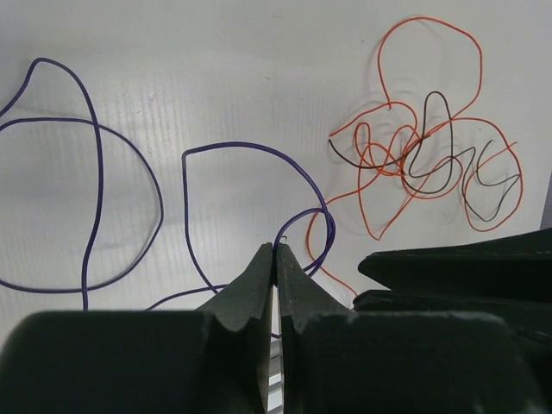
The camera sees the point at (409, 356) at a depth of 3 cm.
Along the viewing axis, the point at (326, 230) lies beyond the point at (223, 262) by 5 cm.
Relative to the camera, the point at (438, 246) sits at a depth of 41 cm.
The point at (324, 84) is at a depth of 27 cm.
